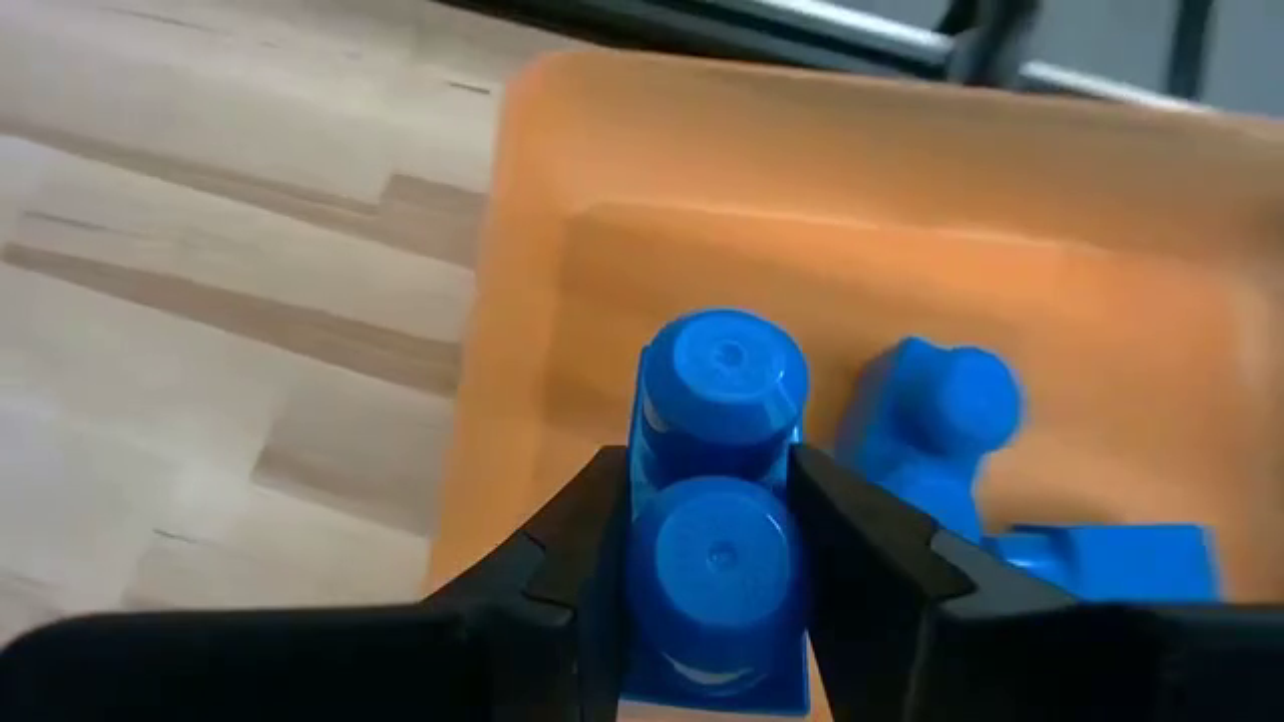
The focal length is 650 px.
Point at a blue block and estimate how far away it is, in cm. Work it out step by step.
Pixel: (715, 582)
Edges: (634, 510), (786, 512)
Apparent size = √((786 - 634)² + (512 - 510)²) = 152 px
True size ≈ 2.0 cm
Distance = focal length · true size / apparent size = 650 · 2.0 / 152 = 8.6 cm
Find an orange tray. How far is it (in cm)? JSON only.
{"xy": [1046, 229], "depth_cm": 22.4}
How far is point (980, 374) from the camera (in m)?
0.167
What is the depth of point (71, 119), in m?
0.234
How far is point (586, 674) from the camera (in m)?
0.064
